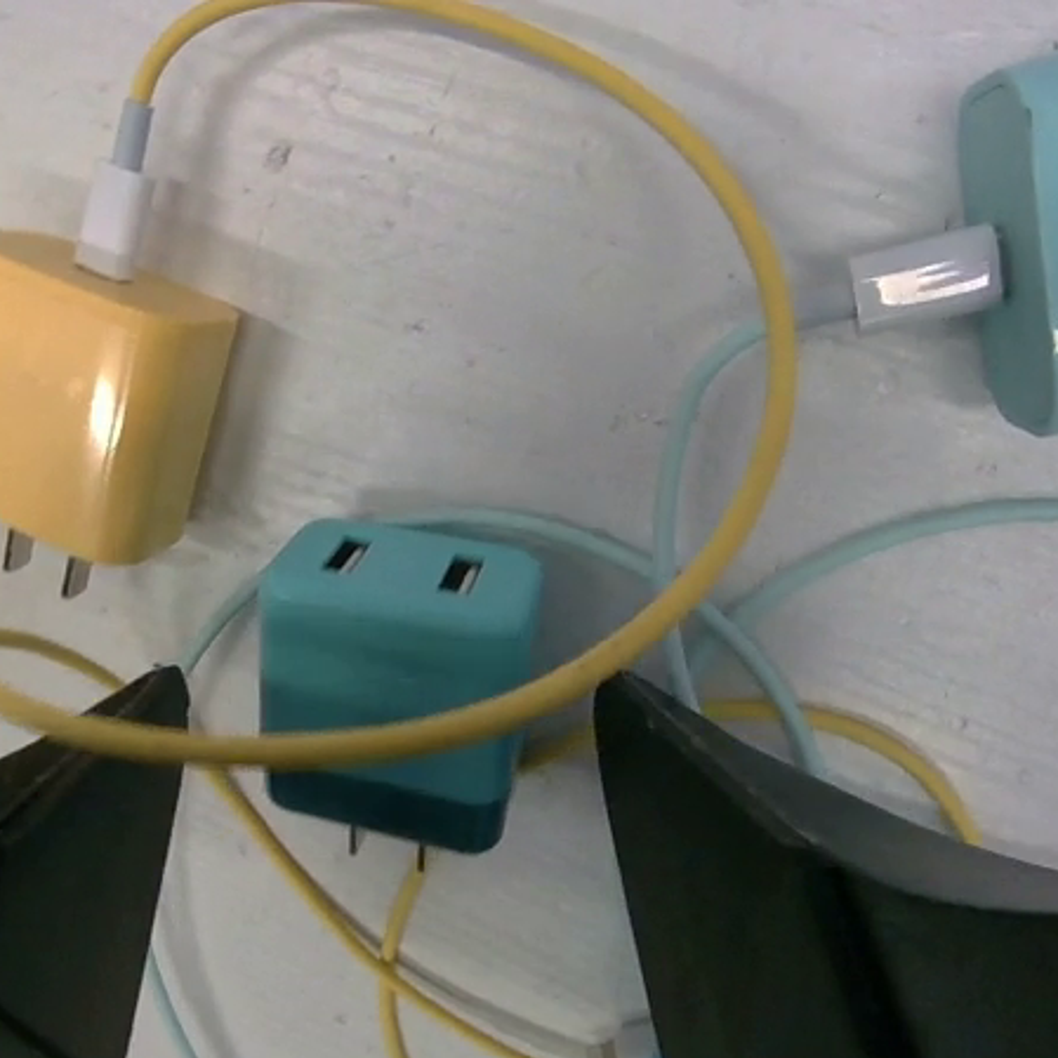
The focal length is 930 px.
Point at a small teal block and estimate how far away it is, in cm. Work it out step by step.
Position in the image: (1047, 140)
Edges: (1046, 57), (1046, 432)
Span in pixels = 432 - 57 = 375 px
Physical span ≈ 4.2 cm
Depth = focal length · physical span / span in pixels = 930 · 4.2 / 375 = 10.4 cm
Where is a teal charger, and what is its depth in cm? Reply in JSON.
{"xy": [387, 623], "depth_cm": 12.6}
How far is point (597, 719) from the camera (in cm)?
15.0
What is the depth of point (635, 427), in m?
0.14
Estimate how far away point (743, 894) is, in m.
0.09
